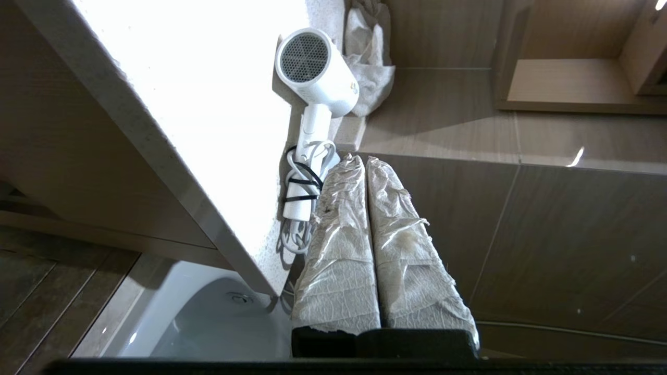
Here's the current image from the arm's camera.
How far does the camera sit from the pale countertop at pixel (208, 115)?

Somewhere near 29.3 cm.

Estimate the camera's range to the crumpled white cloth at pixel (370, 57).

The crumpled white cloth at pixel (370, 57) sits about 58.4 cm away.

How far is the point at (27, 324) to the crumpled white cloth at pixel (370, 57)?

~67.4 cm

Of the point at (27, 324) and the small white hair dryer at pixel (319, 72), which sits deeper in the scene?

The point at (27, 324) is deeper.

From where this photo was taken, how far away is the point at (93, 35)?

19.5 cm from the camera.

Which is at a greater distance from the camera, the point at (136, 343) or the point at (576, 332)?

Probably the point at (576, 332).

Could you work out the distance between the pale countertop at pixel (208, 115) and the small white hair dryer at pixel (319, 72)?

Just about 15.6 cm.

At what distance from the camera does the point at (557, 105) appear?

I'd estimate 56.0 cm.

